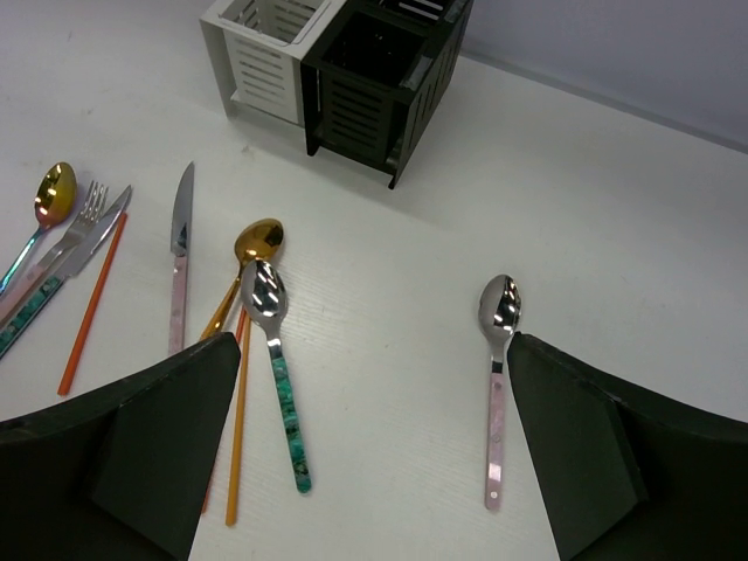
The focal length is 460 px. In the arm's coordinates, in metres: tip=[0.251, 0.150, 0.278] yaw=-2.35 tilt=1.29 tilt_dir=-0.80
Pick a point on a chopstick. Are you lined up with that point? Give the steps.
Chopstick: pixel (66, 382)
Going straight down, the gripper lands at: (352, 435)
Error right in the image ≈ -0.253 m
Error up in the image ≈ 0.038 m
Image right, in the arm's axes = (cos(yaw), sin(yaw)) = (cos(-2.35), sin(-2.35)) = (-0.703, -0.711)
Image up, in the arm's axes = (-sin(yaw), cos(yaw)) = (0.711, -0.703)
Move = error right × image right + error up × image up = -0.253 × (-0.703, -0.711) + 0.038 × (0.711, -0.703) = (0.205, 0.153) m
New position = tip + move = (0.251, 0.150) + (0.205, 0.153) = (0.456, 0.303) m
Length of the move = √(0.205² + 0.153²) = 0.256 m
Lined up (within 0.02 m)? 0.256 ≥ 0.02, so no
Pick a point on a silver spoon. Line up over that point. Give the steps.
Silver spoon: pixel (499, 310)
Going straight down, the gripper lands at: (352, 435)
Error right in the image ≈ 0.137 m
Error up in the image ≈ 0.112 m
Image right, in the arm's axes = (cos(yaw), sin(yaw)) = (cos(-2.35), sin(-2.35)) = (-0.703, -0.711)
Image up, in the arm's axes = (-sin(yaw), cos(yaw)) = (0.711, -0.703)
Move = error right × image right + error up × image up = 0.137 × (-0.703, -0.711) + 0.112 × (0.711, -0.703) = (-0.017, -0.176) m
New position = tip + move = (0.251, 0.150) + (-0.017, -0.176) = (0.234, -0.026) m
Length of the move = √((-0.017)² + (-0.176)²) = 0.177 m
Lined up before the move (within 0.02 m)? 0.177 ≥ 0.02, so no
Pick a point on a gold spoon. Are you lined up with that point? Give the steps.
Gold spoon: pixel (55, 195)
Going straight down, the gripper lands at: (352, 435)
Error right in the image ≈ -0.301 m
Error up in the image ≈ 0.219 m
Image right, in the arm's axes = (cos(yaw), sin(yaw)) = (cos(-2.35), sin(-2.35)) = (-0.703, -0.711)
Image up, in the arm's axes = (-sin(yaw), cos(yaw)) = (0.711, -0.703)
Move = error right × image right + error up × image up = -0.301 × (-0.703, -0.711) + 0.219 × (0.711, -0.703) = (0.367, 0.060) m
New position = tip + move = (0.251, 0.150) + (0.367, 0.060) = (0.618, 0.210) m
Length of the move = √(0.367² + 0.060²) = 0.372 m
Lined up (within 0.02 m)? 0.372 ≥ 0.02, so no
